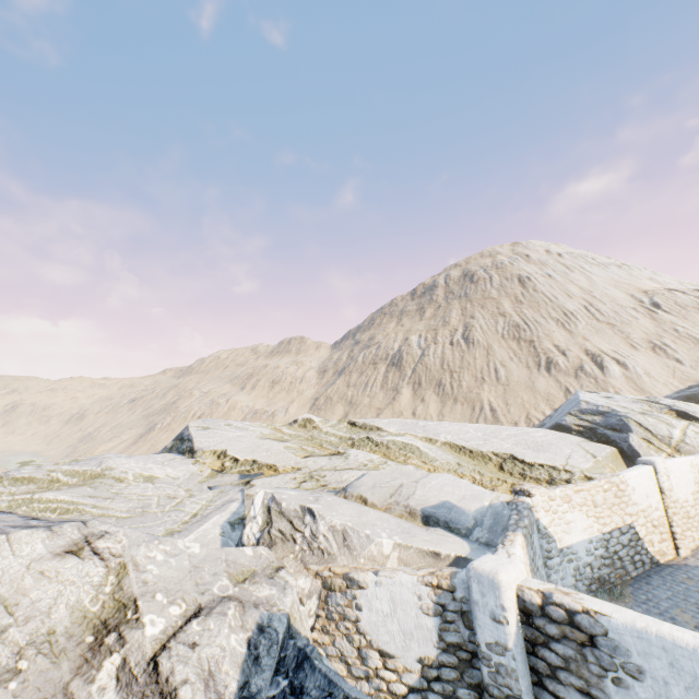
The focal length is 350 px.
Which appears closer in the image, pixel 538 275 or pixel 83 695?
pixel 83 695

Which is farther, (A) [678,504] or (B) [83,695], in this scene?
(A) [678,504]

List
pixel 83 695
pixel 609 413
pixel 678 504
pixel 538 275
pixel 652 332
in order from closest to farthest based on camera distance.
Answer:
pixel 83 695 → pixel 678 504 → pixel 609 413 → pixel 652 332 → pixel 538 275

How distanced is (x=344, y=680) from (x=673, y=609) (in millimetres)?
10056

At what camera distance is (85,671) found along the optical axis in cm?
435

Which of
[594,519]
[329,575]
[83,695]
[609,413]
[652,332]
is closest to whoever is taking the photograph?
[83,695]

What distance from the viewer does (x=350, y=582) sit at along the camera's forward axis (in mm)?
6527

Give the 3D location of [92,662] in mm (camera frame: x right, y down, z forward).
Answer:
(-3254, 3959, 4422)

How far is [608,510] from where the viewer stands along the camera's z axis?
1140 centimetres

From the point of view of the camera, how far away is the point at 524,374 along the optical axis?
167ft

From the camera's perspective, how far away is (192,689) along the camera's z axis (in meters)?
4.23

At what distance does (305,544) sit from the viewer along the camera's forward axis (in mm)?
7199

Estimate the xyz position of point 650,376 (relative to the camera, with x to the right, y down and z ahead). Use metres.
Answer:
(37.53, 3.34, 43.59)

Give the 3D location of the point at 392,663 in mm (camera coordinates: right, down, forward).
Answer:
(739, 5377, 5984)

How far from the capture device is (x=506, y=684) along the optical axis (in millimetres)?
5004

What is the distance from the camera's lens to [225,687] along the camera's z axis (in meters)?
4.46

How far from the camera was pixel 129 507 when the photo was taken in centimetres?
1058

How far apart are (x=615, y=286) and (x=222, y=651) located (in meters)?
84.2

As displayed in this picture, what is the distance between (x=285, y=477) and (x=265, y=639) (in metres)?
7.68

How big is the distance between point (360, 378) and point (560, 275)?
4703 cm

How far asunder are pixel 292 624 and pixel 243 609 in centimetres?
91

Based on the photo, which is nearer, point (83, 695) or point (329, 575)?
point (83, 695)

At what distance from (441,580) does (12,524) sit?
6.78m
